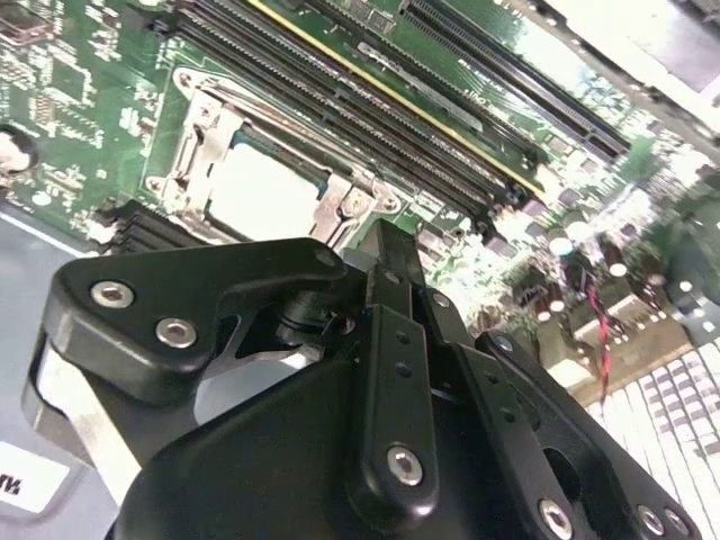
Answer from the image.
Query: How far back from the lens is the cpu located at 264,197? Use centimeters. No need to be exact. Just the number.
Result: 19
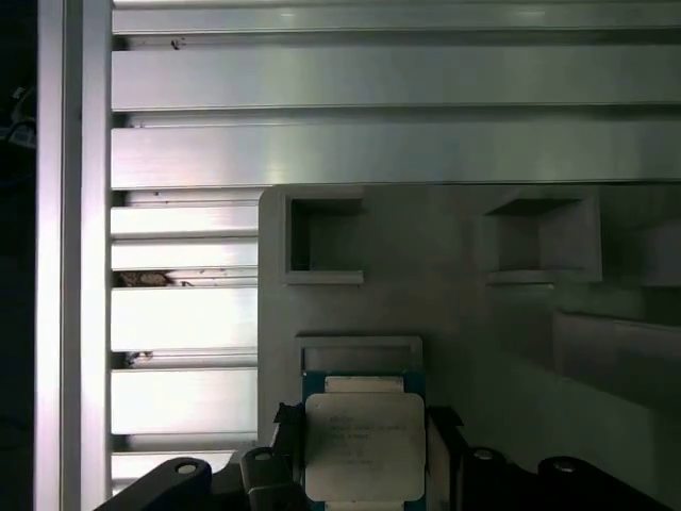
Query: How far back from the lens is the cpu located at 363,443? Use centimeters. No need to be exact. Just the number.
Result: 14
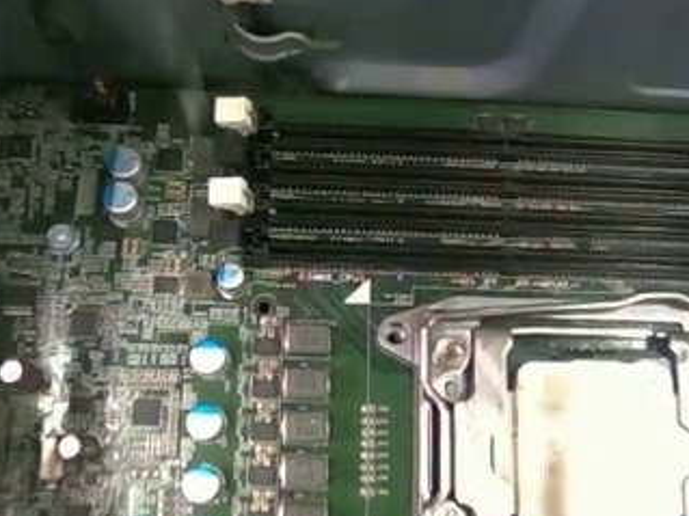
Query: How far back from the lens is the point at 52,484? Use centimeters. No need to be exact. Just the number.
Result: 20
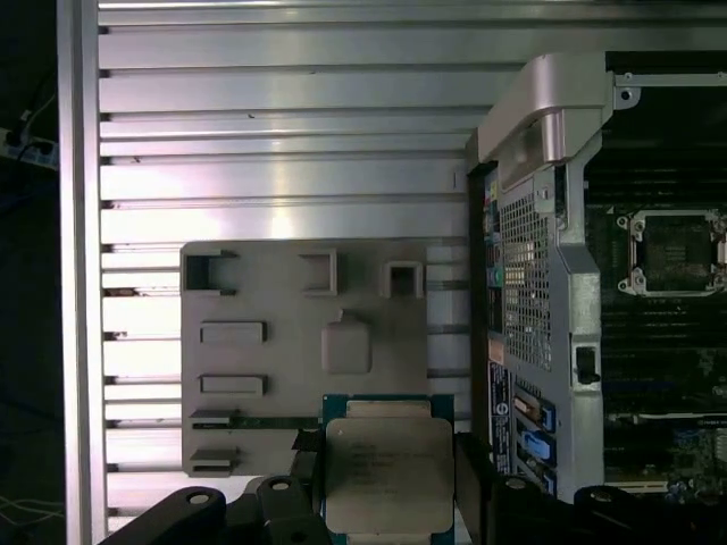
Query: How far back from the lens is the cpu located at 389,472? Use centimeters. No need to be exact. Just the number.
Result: 14
